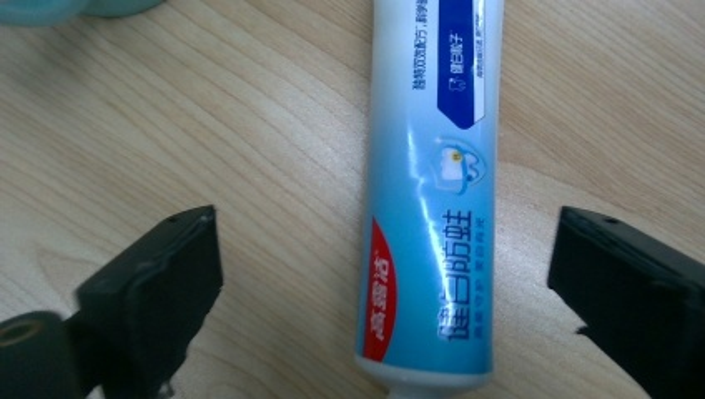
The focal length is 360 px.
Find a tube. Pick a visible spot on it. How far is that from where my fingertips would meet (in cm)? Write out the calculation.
Where the fingertips would meet: at (380, 226), depth ≈ 11.2 cm
Tube: at (433, 206), depth ≈ 9.6 cm
Ahead = object depth - fingertip depth = 9.6 - 11.2 = -1.6 cm
Right of the fingertips ≈ 1.3 cm
Down from the fingertips ≈ -0.6 cm
Total distance = √(ahead² + right² + down²) = √((-1.6)² + 1.3² + (-0.6)²) = 2.1 cm
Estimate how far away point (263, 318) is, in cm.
12.3
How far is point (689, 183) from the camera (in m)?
0.131
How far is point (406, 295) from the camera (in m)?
0.091
